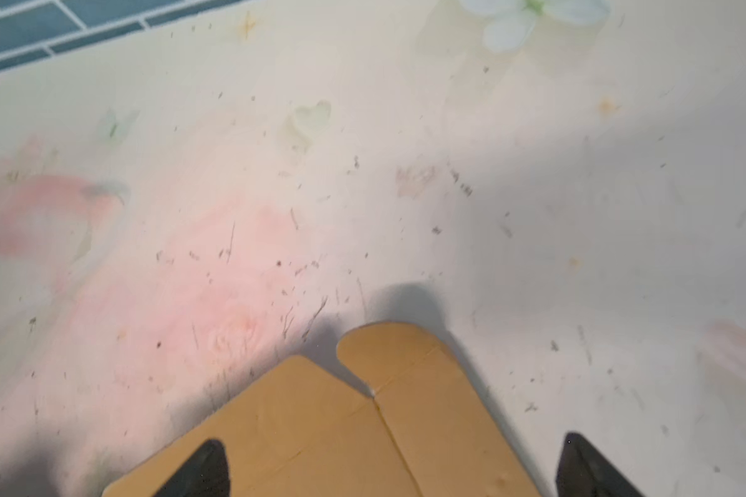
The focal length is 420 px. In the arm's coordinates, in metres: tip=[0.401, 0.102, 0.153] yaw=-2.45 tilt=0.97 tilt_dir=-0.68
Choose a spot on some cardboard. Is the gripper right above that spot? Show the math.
Cardboard: at (390, 482)
Going straight down, the gripper lands at: (457, 454)
Offset right in the image ≈ -0.036 m
Offset up in the image ≈ -0.013 m
Image right, in the arm's axes = (cos(yaw), sin(yaw)) = (cos(-2.45), sin(-2.45)) = (-0.770, -0.638)
Image up, in the arm's axes = (-sin(yaw), cos(yaw)) = (0.638, -0.770)
Move = offset right × image right + offset up × image up = -0.036 × (-0.770, -0.638) + (-0.013) × (0.638, -0.770) = (0.019, 0.033) m
New position = tip + move = (0.401, 0.102) + (0.019, 0.033) = (0.420, 0.135) m
Length of the move = √(0.019² + 0.033²) = 0.038 m
Lined up (within 0.02 m)? 0.038 ≥ 0.02, so no
